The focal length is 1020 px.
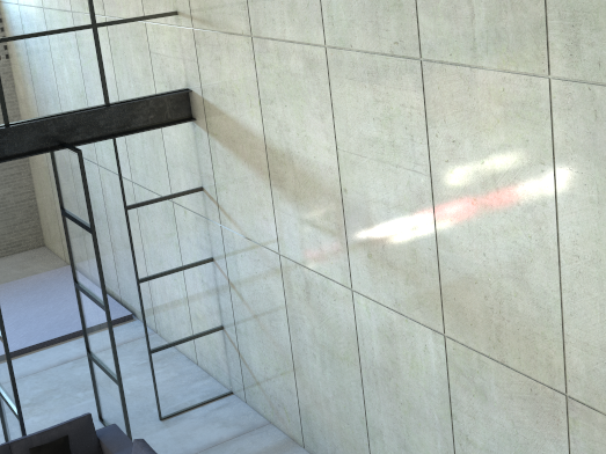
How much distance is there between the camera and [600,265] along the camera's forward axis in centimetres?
648

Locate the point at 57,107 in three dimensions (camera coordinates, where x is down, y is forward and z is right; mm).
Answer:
(-1284, 10991, -2601)

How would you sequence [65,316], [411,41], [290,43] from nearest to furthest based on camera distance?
[411,41]
[290,43]
[65,316]

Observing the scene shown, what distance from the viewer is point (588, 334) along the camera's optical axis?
6760 mm

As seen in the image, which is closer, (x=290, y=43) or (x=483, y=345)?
(x=483, y=345)

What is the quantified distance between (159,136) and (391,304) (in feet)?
13.1

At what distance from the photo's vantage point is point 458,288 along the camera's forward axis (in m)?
7.97

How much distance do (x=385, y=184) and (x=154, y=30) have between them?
161 inches

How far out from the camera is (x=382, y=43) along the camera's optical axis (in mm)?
7991

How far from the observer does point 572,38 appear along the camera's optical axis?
615 centimetres

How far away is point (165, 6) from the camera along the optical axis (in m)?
11.3

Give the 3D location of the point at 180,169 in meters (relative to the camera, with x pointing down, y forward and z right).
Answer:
(-0.67, 11.85, -1.41)

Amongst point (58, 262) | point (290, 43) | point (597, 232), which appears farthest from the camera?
point (58, 262)

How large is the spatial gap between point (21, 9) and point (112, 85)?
1249 millimetres

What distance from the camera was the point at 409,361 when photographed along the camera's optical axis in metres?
8.91

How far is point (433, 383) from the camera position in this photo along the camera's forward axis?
28.4 feet

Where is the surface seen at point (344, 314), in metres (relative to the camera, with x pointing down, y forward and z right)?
(0.83, 9.75, 0.40)

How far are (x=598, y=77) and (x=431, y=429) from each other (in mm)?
3943

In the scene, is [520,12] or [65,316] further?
[65,316]

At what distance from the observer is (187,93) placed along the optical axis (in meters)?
11.7

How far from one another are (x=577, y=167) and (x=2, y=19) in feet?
21.5

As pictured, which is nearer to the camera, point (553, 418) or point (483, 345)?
point (553, 418)

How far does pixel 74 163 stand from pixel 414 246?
430 centimetres
